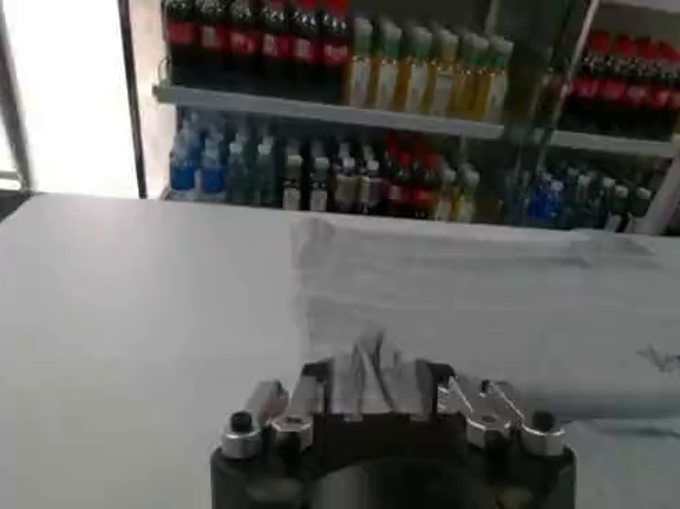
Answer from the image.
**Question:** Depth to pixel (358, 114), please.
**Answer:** Estimated at 115.0cm.

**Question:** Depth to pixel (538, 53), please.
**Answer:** Estimated at 109.4cm.

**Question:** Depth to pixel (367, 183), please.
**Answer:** Estimated at 124.6cm.

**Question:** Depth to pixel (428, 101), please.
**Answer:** Estimated at 118.3cm.

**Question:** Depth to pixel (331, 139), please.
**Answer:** Estimated at 138.3cm.

